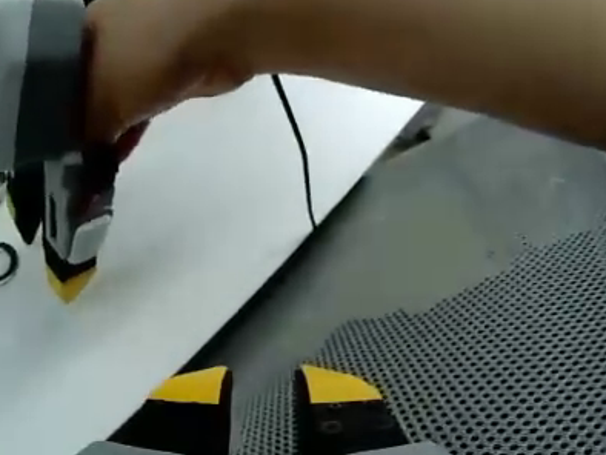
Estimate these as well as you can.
closer one? the spot at pixel [280, 176] / the spot at pixel [163, 79]
spot at pixel [163, 79]
Can you tell if the spot at pixel [368, 109] is more than 92 centimetres away from the camera?
no
depth from camera for the spot at pixel [163, 59]
Give it in cm. Just the number.
8.5
Is the spot at pixel [100, 259] nearer to the point the photo was taken from than the spot at pixel [8, 88]?
no
Range to the spot at pixel [99, 16]? Give it in cm. Just the number.
7.4
